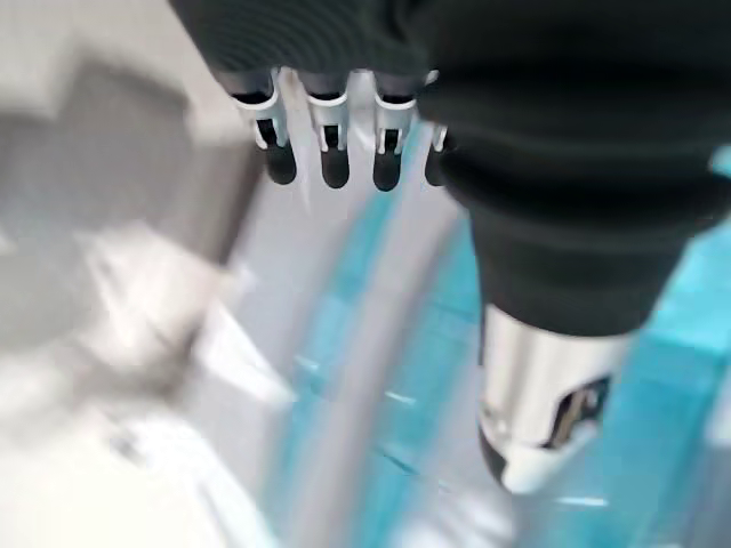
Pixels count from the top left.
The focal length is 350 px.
Would you say point (200, 73) or point (259, 460) is farther from the camera?
A) point (259, 460) B) point (200, 73)
B) point (200, 73)
What's the camera depth reading for point (356, 183)?
A) 34 centimeters B) 16 centimeters C) 75 centimeters
A) 34 centimeters
What is the distance between point (356, 183) and point (259, 460), measured point to point?
A) 27 centimeters B) 49 centimeters
A) 27 centimeters
Could you estimate how far point (260, 422) is from the camera?
A) 19 centimeters B) 33 centimeters
B) 33 centimeters
